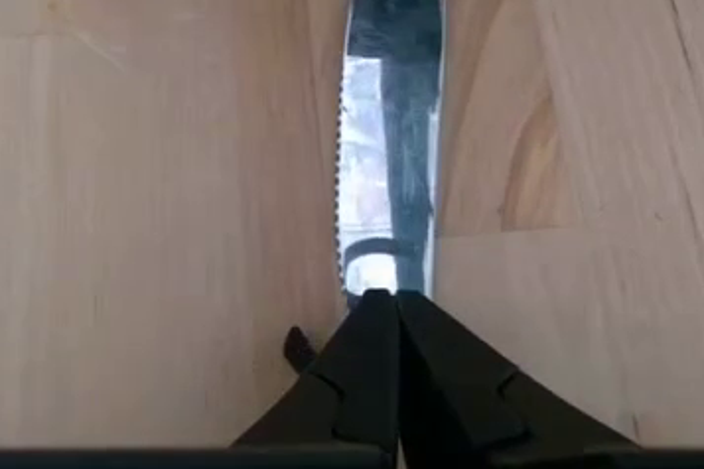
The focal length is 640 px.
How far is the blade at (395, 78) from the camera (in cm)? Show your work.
Real size ≈ 2.0 cm
Endpoints: (343, 76), (440, 81)
Apparent size = √((440 - 343)² + (81 - 76)²) = 97 px
Depth = focal length × real size / apparent size = 640 × 2.0 / 97 = 13.2 cm
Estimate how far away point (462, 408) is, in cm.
6.6
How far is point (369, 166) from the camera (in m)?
0.13
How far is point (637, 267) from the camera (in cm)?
13.1
